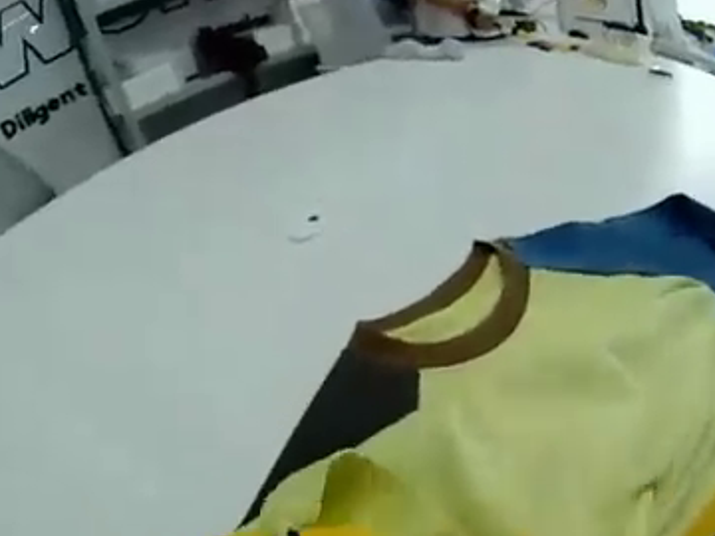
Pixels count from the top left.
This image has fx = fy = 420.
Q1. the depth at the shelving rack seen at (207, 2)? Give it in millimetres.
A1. 2153

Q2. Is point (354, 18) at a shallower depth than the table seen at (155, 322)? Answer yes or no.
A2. no

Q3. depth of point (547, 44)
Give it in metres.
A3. 1.164

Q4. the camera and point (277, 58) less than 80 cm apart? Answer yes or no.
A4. no

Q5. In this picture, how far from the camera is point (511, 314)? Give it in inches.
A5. 10.1

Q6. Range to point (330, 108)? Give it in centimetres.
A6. 71.3

